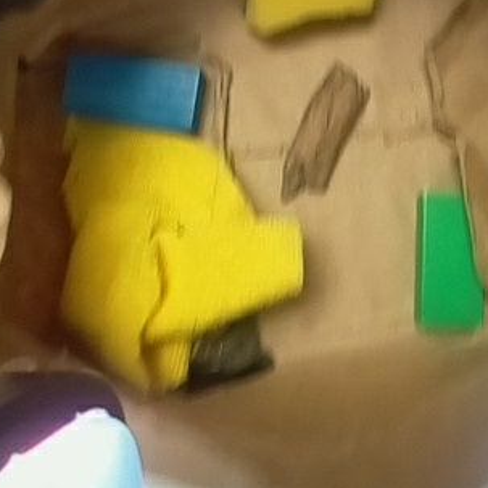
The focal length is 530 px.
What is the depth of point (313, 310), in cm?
25.9
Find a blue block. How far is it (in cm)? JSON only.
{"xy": [134, 90], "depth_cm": 24.3}
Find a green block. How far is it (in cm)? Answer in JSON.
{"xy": [448, 258], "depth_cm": 24.3}
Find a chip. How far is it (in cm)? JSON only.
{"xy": [322, 129], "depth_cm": 25.0}
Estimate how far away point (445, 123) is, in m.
0.253
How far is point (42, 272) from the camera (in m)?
0.235
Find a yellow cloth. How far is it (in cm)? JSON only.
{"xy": [168, 252], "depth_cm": 22.1}
